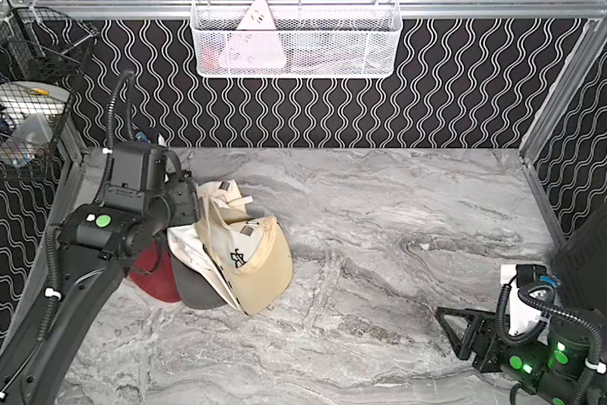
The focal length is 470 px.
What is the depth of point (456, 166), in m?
1.204
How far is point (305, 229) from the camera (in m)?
1.079
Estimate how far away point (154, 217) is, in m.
0.598
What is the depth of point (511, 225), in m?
1.091
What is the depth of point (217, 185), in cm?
100.2
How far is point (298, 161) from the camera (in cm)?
122.3
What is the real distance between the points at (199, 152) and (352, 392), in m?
0.695
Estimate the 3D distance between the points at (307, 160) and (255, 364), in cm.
54.8
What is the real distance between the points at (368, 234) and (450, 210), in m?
0.209
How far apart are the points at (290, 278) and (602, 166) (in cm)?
68.5
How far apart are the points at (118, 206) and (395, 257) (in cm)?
65.3
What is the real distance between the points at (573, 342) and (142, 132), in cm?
57.6
